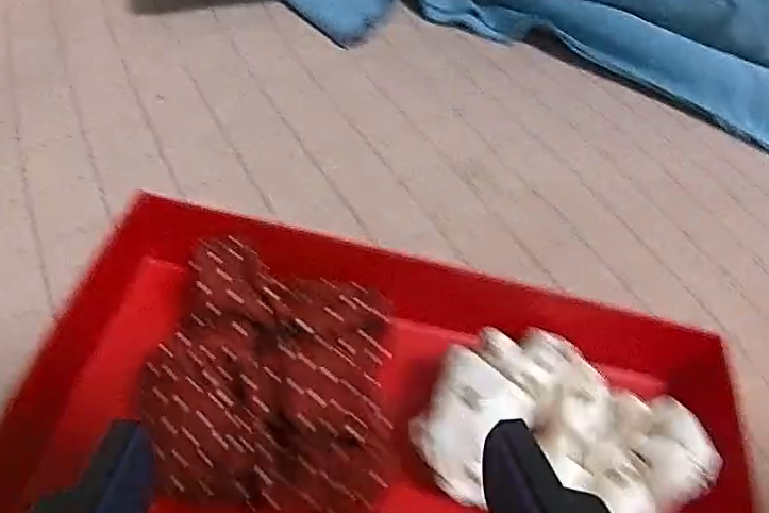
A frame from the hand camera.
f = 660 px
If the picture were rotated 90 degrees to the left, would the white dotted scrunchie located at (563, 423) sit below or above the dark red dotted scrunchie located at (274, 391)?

Above

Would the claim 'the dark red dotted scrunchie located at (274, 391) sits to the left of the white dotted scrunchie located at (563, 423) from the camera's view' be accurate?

Yes

